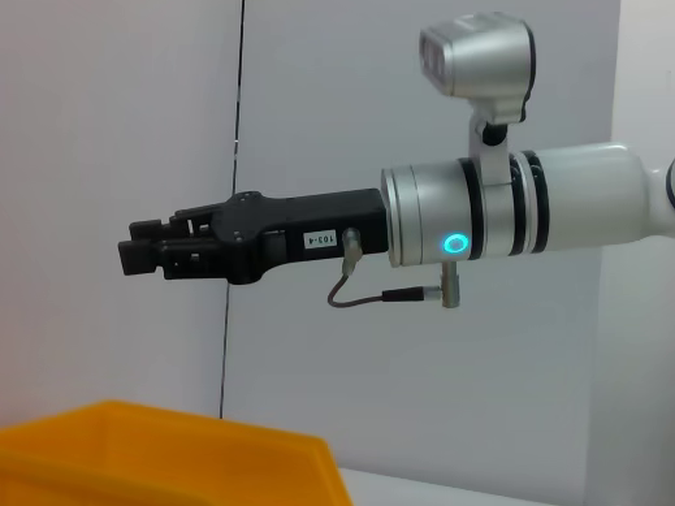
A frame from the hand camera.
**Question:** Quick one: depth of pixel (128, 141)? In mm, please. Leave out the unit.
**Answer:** 686

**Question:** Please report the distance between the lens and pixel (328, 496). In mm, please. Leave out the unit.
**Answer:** 509

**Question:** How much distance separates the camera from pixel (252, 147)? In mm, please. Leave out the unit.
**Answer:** 889

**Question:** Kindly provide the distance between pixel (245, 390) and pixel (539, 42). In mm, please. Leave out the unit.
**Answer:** 484

